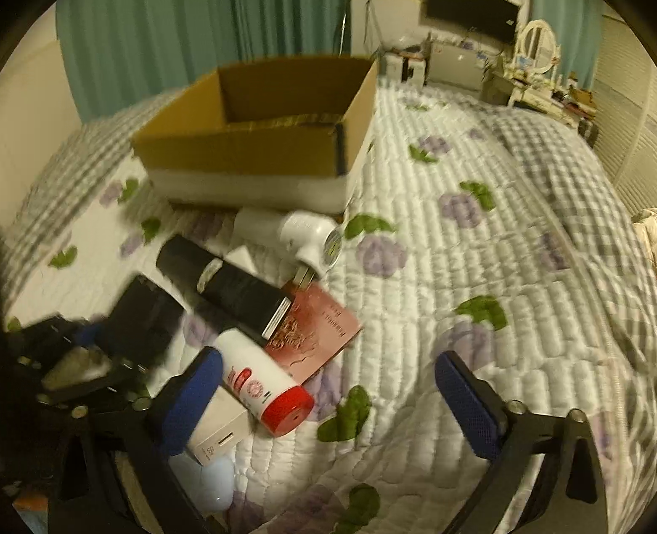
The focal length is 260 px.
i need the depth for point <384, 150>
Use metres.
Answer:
Approximately 0.290 m.
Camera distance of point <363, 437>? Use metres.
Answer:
Approximately 0.138 m.
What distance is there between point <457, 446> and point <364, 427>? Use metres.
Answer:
Approximately 0.066 m.
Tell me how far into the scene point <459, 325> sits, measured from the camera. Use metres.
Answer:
Approximately 0.157 m.
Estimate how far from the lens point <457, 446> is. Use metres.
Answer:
Approximately 0.091 m.
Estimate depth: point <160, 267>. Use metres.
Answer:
Approximately 0.206 m.
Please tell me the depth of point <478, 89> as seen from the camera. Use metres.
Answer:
Approximately 1.241 m.
